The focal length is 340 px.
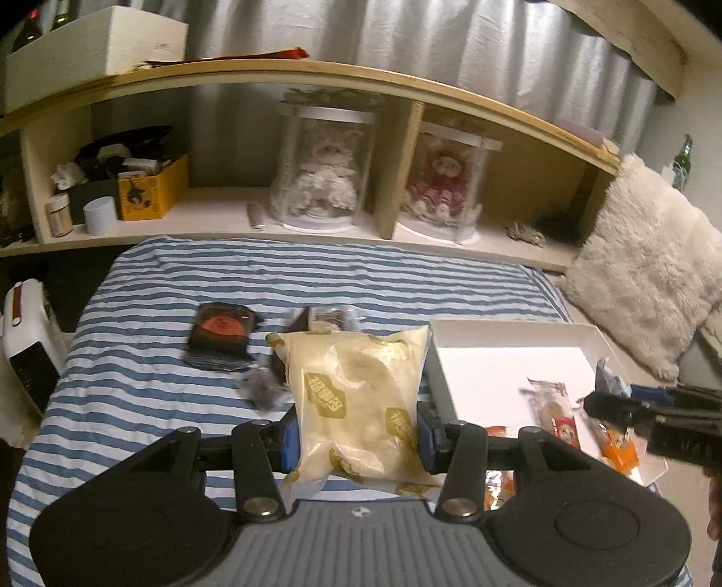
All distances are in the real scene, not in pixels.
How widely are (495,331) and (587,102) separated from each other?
0.883 metres

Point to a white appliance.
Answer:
(27,339)

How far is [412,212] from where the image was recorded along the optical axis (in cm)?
63.4

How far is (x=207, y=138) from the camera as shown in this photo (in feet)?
2.139

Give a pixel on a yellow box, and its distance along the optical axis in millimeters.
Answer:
(154, 187), 501 millimeters

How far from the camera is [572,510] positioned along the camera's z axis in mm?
51

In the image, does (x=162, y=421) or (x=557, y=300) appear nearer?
(x=162, y=421)

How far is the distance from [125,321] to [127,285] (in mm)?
82

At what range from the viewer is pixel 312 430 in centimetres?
12.5

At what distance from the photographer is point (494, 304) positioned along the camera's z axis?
0.525m

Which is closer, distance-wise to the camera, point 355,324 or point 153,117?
point 355,324

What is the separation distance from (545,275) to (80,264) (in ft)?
3.339

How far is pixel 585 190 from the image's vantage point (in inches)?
32.15

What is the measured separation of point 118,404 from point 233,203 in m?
0.491

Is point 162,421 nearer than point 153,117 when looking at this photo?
Yes

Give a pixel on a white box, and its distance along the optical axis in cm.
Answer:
(510, 356), 45.5 cm

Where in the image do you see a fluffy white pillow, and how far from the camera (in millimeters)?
(645, 267), 478 millimeters

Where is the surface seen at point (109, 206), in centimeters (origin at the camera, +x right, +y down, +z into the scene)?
(-47.2, -23.2, 47.5)

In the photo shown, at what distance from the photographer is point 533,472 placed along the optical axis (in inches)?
2.68

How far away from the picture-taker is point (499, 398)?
39.9 centimetres

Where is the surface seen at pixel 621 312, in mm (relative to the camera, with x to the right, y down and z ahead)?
(532, -35, 535)

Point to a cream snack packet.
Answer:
(361, 397)

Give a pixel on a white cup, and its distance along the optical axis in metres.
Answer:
[99,214], 0.461 metres
